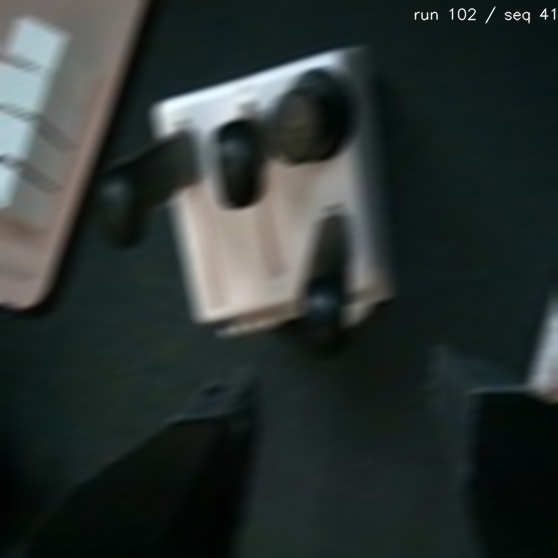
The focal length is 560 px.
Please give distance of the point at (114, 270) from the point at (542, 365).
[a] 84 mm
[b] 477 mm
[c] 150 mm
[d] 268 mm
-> d
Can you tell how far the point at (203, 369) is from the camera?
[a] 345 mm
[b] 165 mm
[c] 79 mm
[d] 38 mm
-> a
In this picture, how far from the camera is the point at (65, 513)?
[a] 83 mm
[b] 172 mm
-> a
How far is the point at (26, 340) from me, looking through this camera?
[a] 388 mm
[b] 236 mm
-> a
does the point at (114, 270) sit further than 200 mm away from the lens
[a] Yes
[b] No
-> a
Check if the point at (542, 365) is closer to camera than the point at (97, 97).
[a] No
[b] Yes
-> b
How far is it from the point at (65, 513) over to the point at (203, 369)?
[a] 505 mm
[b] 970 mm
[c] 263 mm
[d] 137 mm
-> c
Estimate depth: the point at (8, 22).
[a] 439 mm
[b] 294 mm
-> a
